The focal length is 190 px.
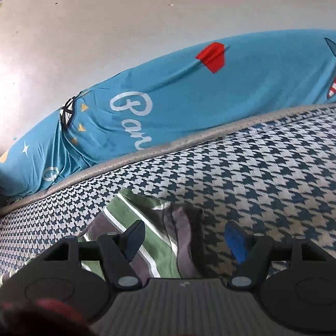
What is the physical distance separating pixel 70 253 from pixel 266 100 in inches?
13.99

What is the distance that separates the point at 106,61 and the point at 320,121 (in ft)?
1.51

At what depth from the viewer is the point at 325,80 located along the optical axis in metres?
0.26

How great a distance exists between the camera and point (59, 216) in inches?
12.87

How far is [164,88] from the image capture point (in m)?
0.33

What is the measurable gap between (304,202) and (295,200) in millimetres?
11

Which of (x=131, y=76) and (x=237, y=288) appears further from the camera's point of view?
(x=131, y=76)

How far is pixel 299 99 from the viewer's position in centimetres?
28.7

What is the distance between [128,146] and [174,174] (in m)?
0.15

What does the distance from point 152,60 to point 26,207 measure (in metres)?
0.52

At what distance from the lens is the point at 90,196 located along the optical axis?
12.99 inches

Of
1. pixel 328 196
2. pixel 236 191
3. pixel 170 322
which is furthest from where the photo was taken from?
pixel 236 191

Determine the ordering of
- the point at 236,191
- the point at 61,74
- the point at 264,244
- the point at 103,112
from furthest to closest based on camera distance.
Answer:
the point at 61,74
the point at 103,112
the point at 236,191
the point at 264,244

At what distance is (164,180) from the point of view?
280 millimetres

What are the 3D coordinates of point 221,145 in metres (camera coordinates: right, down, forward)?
(0.084, -0.036, 0.298)

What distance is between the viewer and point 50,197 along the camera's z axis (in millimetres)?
417

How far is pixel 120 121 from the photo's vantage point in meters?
0.37

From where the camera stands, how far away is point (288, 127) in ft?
0.88

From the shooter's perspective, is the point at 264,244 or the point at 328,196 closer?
the point at 264,244

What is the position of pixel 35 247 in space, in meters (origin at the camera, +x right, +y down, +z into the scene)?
(-0.257, 0.145, 0.284)

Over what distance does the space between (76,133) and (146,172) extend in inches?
8.16

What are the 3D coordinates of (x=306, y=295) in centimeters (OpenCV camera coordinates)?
(4.1, 3.8, 3.7)
